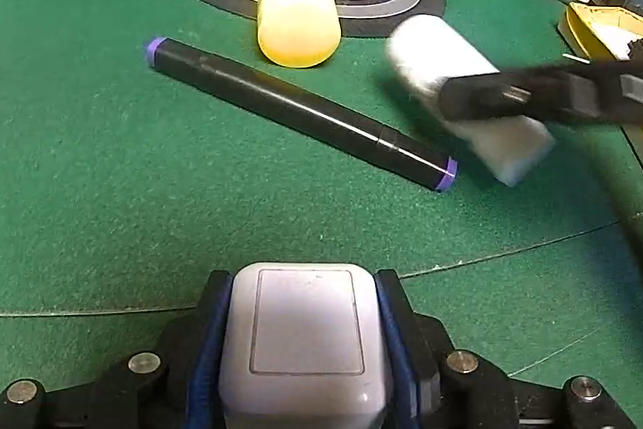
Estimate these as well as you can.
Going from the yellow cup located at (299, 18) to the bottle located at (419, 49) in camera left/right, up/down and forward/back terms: 2.0 inches right, 0.7 inches down and 0.4 inches back.
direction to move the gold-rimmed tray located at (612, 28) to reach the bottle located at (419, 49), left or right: left
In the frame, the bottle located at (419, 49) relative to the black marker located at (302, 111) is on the right.
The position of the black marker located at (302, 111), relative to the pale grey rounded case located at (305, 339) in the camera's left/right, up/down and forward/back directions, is 0.0 inches left, 2.4 inches up and 3.3 inches forward.
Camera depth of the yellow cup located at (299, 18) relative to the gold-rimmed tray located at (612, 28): closer.
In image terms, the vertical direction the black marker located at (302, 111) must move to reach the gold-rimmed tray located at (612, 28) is up.
